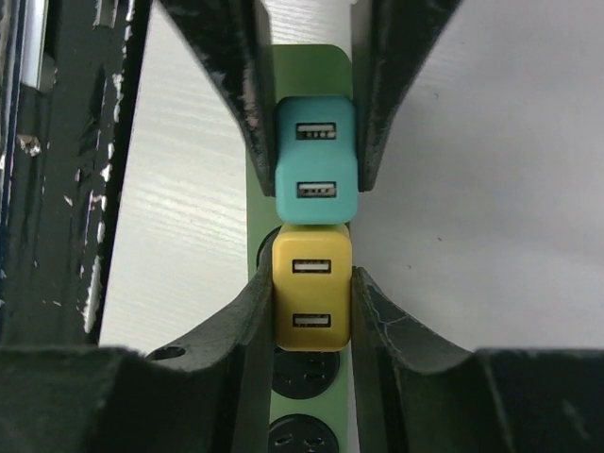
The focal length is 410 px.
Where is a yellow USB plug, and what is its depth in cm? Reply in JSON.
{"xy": [311, 249], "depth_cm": 12.8}
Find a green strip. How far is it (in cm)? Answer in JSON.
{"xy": [311, 65], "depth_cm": 16.0}
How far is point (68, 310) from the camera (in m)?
0.239
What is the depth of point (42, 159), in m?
0.229
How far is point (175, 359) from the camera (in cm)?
6.9
